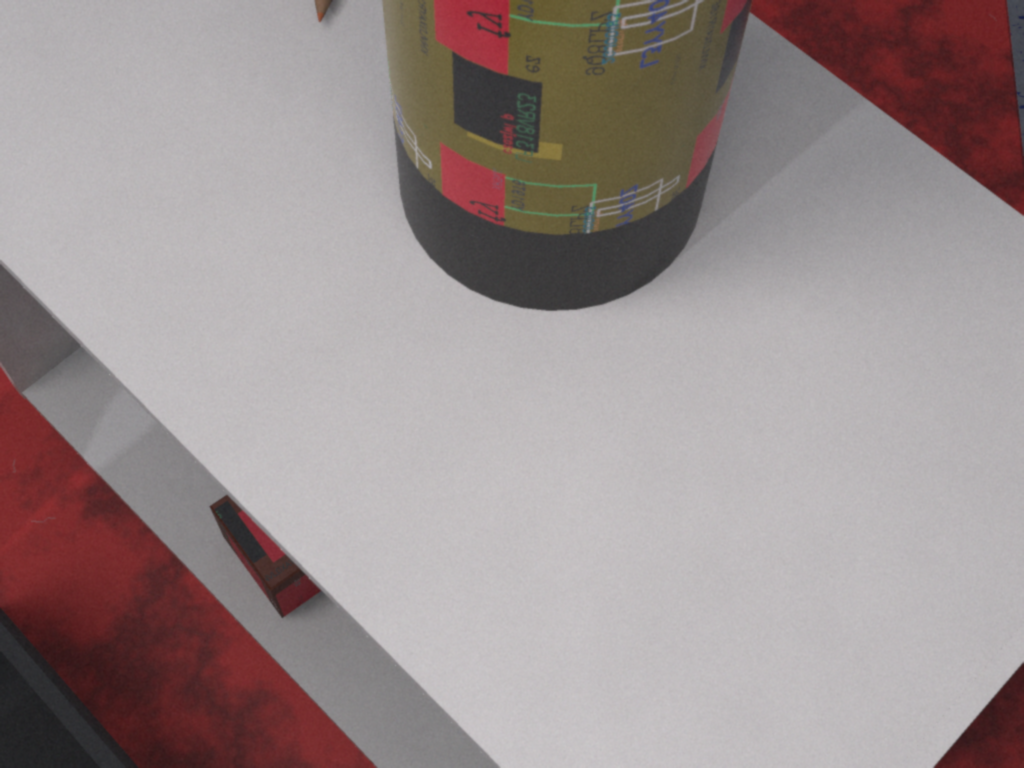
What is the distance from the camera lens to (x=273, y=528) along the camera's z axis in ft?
1.229

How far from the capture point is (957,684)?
36.0cm

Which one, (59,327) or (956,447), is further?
(59,327)

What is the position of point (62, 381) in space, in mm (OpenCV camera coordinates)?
(-198, -1, 644)

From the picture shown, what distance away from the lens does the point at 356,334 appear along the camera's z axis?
0.400m

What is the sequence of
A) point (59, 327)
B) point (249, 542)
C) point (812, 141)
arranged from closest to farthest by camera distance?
point (812, 141) < point (249, 542) < point (59, 327)

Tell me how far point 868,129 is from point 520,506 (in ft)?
0.520

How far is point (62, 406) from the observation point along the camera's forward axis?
63.9cm

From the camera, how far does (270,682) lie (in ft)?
1.946

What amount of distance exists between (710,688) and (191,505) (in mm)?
321

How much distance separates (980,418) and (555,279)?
120 millimetres

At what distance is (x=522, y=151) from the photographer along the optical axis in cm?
33.8

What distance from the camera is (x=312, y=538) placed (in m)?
0.374

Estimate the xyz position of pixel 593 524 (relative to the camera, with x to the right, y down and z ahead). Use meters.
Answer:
(0.021, 0.036, 0.377)

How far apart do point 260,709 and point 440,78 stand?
338 mm

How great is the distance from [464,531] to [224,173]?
0.130 metres

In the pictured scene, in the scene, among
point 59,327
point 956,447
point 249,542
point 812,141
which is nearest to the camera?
point 956,447

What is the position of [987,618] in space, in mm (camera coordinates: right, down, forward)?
(120, 59, 368)

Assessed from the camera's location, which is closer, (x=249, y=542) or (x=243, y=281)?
(x=243, y=281)

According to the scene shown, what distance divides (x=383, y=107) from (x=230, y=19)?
58mm

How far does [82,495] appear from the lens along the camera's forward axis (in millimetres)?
627

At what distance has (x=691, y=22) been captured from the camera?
0.307 m

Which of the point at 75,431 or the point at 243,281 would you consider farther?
the point at 75,431
